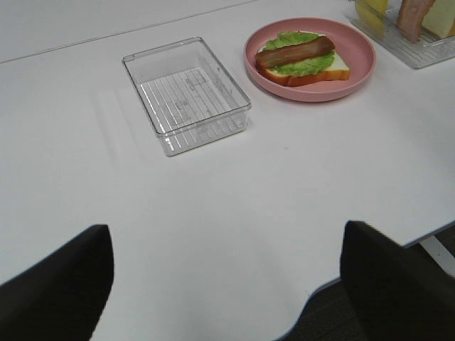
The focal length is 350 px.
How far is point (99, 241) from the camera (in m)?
0.107
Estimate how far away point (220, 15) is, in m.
0.719
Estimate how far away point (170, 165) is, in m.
0.463
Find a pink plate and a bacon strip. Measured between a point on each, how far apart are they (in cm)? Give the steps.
Pink plate: pixel (352, 46), depth ≈ 59.8 cm
Bacon strip: pixel (267, 58), depth ≈ 56.1 cm
Offset in the image plane ≈ 15.1 cm
Depth offset = 59.8 - 56.1 = 3.7 cm
Total distance = sqrt(offset in the image plane^2 + depth offset^2) = sqrt(15.1^2 + 3.7^2) = 15.5 cm
